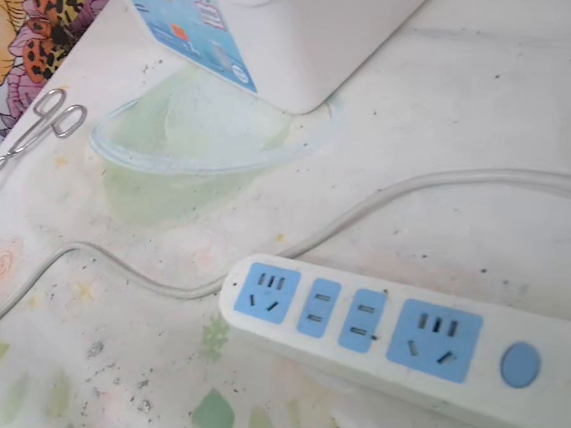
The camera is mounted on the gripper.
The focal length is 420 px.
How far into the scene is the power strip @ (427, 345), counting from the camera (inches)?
9.2 in.
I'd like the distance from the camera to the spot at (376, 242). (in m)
0.305 m.
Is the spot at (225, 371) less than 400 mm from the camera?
Yep.
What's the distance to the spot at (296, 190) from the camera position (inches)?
13.5 in.
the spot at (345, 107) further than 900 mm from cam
Nope.
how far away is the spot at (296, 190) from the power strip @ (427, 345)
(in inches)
5.8 in.
